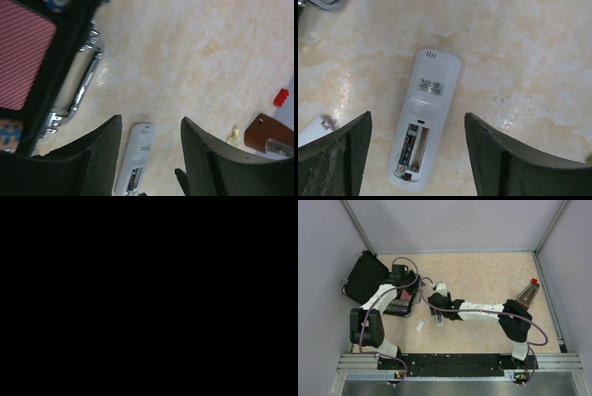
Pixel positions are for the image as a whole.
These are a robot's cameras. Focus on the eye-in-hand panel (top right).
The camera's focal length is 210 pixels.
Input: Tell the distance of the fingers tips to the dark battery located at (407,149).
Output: 6.5 cm.
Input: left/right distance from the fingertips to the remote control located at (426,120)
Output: Right by 0.7 cm.
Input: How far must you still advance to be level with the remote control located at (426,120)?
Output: 2.3 cm.
